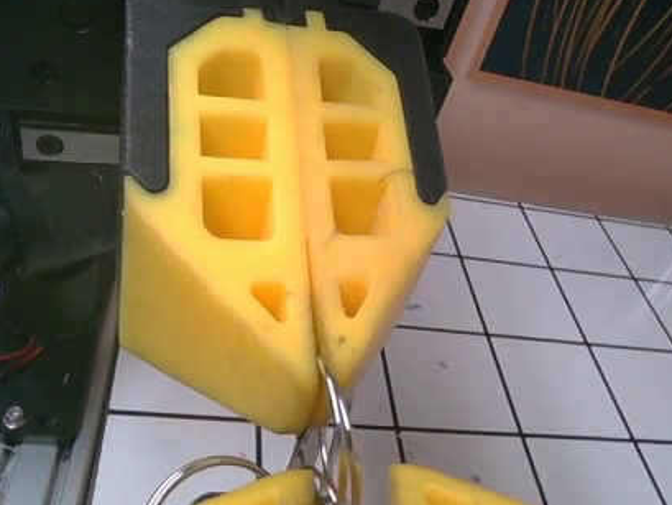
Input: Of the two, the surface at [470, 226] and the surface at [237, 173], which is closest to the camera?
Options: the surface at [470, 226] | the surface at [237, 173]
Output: the surface at [237, 173]
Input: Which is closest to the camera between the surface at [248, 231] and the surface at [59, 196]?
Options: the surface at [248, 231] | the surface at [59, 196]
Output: the surface at [248, 231]
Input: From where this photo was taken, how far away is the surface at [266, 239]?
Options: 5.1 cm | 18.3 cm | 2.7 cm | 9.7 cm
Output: 9.7 cm
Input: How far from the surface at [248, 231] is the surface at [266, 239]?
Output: 0.5 cm
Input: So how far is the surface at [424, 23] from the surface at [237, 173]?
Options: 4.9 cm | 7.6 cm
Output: 7.6 cm
